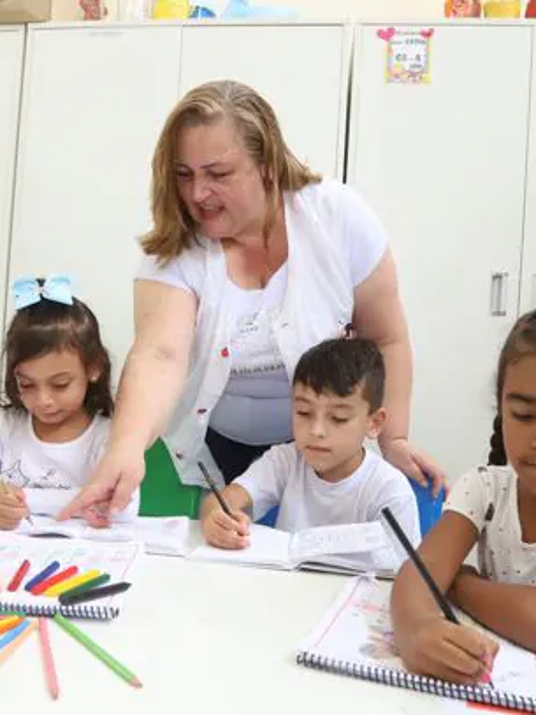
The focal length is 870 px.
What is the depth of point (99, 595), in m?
0.881
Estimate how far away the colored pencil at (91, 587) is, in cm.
90.3
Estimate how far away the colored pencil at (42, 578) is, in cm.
93.1
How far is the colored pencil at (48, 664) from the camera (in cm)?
72.0
